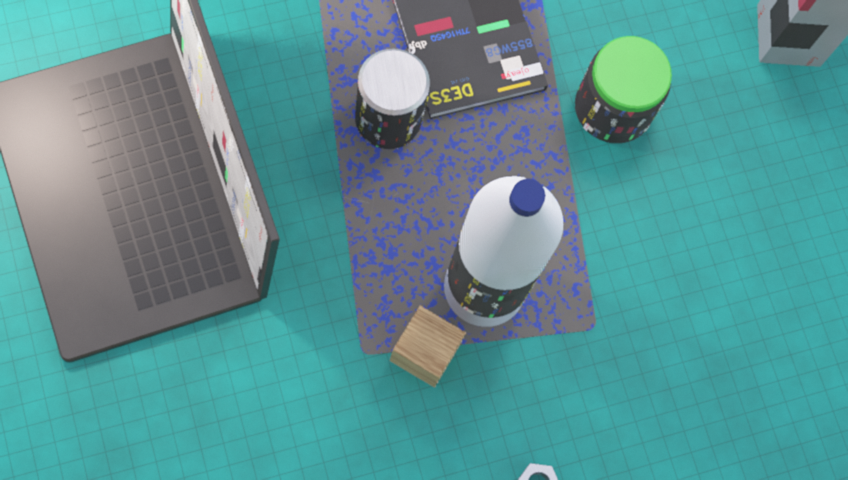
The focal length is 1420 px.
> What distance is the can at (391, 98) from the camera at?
146cm.
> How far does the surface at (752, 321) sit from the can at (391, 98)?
46cm.
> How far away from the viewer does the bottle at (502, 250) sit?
127cm.
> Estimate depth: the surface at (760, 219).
157cm.
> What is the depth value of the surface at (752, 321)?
154cm.
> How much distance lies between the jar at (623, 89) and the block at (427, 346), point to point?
34cm.
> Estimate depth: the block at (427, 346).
144cm.
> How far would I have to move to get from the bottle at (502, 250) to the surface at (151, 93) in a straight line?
48cm.
